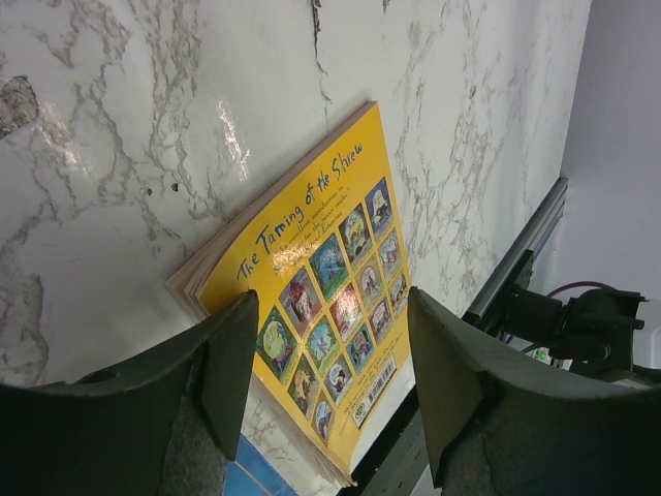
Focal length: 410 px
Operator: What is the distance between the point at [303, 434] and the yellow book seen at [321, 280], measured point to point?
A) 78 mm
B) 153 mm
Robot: A)
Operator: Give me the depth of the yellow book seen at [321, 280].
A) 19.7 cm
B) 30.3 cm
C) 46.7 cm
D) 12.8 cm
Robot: A)
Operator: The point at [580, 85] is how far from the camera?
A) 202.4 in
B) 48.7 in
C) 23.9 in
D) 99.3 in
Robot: C)
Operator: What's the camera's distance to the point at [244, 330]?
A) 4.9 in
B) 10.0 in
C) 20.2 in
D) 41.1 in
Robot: A)
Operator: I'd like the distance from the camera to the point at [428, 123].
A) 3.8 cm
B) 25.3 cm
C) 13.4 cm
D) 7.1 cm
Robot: B)
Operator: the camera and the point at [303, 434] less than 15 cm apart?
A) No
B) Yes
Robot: A)
